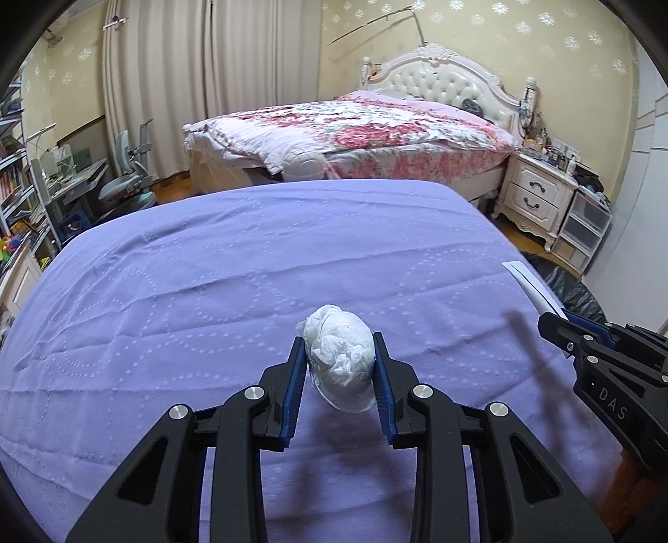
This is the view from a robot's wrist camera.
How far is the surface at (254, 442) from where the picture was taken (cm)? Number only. 6.1
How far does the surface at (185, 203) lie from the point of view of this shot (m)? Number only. 0.340
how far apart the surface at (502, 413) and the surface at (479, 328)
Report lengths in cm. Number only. 13.2
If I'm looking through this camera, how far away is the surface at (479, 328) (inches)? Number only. 7.0
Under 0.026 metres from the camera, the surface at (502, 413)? No
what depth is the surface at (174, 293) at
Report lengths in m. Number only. 0.201
